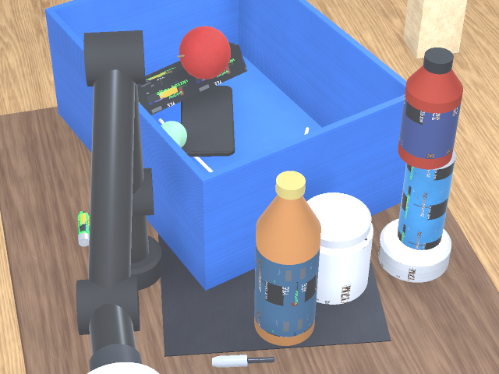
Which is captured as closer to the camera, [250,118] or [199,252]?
[199,252]

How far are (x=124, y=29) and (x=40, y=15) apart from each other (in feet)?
5.85

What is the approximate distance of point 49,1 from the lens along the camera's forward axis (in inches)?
126.79

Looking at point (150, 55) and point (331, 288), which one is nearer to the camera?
point (331, 288)

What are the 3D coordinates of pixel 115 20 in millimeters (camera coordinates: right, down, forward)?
(-181, -225, 1525)

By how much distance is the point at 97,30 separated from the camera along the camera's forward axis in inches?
59.73

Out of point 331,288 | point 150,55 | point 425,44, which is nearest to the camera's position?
point 331,288

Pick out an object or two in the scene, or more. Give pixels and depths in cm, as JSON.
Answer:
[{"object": "phone", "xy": [209, 122], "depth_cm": 153.5}, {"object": "can", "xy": [411, 259], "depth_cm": 131.7}]

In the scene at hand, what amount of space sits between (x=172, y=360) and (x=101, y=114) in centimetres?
31.0

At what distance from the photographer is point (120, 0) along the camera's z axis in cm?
150.9

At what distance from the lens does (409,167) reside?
4.130ft

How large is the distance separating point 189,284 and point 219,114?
1.007ft

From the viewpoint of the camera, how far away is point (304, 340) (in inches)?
49.80

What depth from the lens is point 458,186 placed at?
2.71 meters

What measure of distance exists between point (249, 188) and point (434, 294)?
0.847 ft

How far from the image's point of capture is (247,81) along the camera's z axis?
64.12 inches

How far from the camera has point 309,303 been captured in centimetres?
123.0

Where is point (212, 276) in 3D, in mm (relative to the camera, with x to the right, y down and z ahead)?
(-43, 104, 1313)
